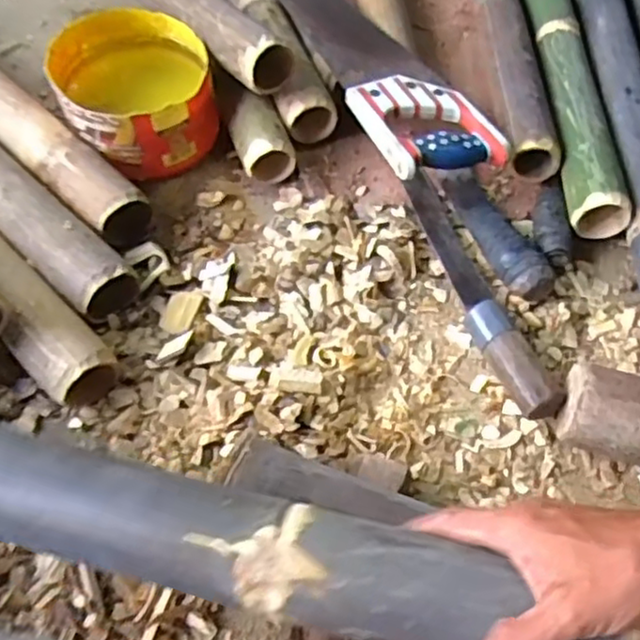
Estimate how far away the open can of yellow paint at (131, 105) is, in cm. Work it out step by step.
Edges: (45, 77), (212, 77)
True size ~ 17.3 cm
Size in pixels = 212 - 45 = 167 px
Focal length ~ 690 px
Distance from the camera = focal length * true size / size in pixels = 690 * 17.3 / 167 = 71.5 cm
